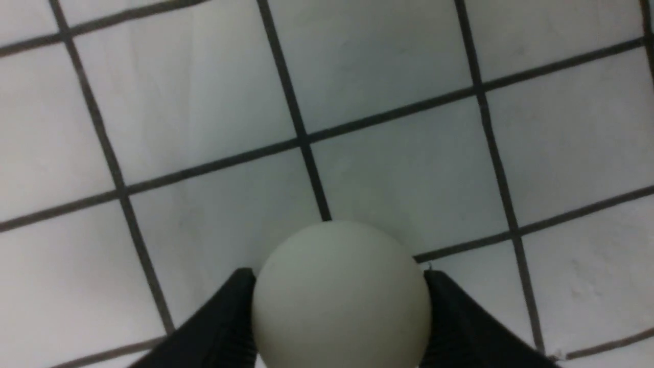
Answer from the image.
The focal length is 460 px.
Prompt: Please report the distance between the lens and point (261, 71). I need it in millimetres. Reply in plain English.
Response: Maybe 116 mm.

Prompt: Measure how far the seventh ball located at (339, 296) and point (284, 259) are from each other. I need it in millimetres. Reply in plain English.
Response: It comes to 15 mm.

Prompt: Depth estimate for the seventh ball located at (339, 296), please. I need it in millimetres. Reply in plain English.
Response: About 96 mm from the camera.

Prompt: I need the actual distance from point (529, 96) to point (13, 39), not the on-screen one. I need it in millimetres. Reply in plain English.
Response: It comes to 130 mm.

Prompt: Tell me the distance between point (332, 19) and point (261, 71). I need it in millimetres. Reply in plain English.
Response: Estimated: 22 mm.

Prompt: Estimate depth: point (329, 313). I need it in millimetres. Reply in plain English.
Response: Approximately 95 mm.

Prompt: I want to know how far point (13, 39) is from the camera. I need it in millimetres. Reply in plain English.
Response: 111 mm, roughly.

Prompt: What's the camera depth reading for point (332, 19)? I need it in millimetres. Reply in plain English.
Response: It's 116 mm away.

